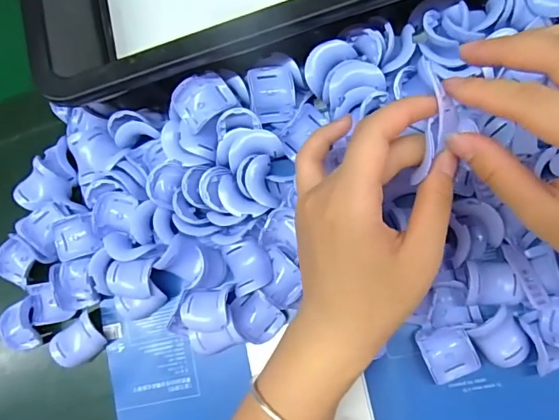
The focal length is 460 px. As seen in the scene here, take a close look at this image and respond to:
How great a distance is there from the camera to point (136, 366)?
0.346 metres

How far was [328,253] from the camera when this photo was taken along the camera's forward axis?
0.699 feet

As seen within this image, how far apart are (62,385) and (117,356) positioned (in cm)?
5.5

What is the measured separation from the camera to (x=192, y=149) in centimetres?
31.6

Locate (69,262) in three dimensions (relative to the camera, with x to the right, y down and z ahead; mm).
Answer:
(-157, 39, 351)

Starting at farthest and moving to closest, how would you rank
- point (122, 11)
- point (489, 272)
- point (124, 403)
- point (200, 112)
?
1. point (122, 11)
2. point (124, 403)
3. point (200, 112)
4. point (489, 272)

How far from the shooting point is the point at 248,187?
30.8 centimetres

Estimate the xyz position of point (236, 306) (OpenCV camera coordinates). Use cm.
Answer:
(-3.1, 7.0, 32.9)

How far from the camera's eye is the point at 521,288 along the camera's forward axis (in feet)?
0.903

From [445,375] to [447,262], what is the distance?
0.240ft

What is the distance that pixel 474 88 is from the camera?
20.9cm

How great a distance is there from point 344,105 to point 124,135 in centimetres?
16.2

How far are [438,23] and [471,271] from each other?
0.532ft

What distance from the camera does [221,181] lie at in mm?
311

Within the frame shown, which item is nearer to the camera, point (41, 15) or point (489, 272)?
point (489, 272)

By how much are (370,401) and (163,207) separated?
0.194 metres

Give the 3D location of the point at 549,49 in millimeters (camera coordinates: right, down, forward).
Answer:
(117, -69, 194)

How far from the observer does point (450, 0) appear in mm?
294

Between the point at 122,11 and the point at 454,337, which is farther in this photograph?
the point at 122,11

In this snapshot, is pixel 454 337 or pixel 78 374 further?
pixel 78 374

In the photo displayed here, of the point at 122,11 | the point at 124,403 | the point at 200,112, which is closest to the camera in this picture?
the point at 200,112

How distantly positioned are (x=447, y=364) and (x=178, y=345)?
190 millimetres

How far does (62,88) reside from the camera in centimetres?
29.5
